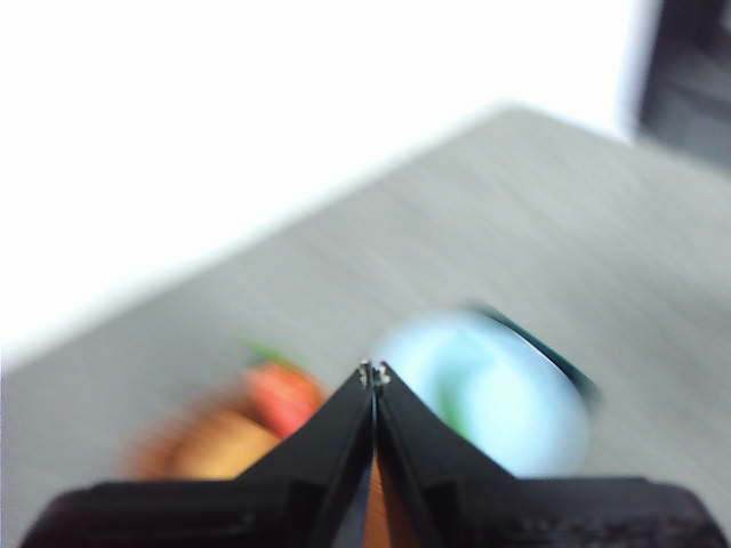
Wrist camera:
Tell me the distance from the viewpoint to the spot at pixel 468,248.
Answer:
Approx. 30.9 in
Which is farther away in this picture, the spot at pixel 479,18 or the spot at pixel 645,516?
Answer:
The spot at pixel 479,18
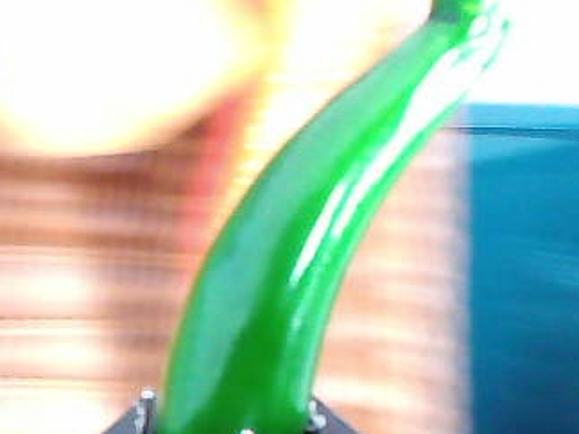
Tell me the distance from the viewpoint to the spot at pixel 354,174.
Answer:
Approx. 4.3 in
Which is farther away in this picture, the spot at pixel 359,153 or the spot at pixel 328,399?
Answer:
The spot at pixel 328,399
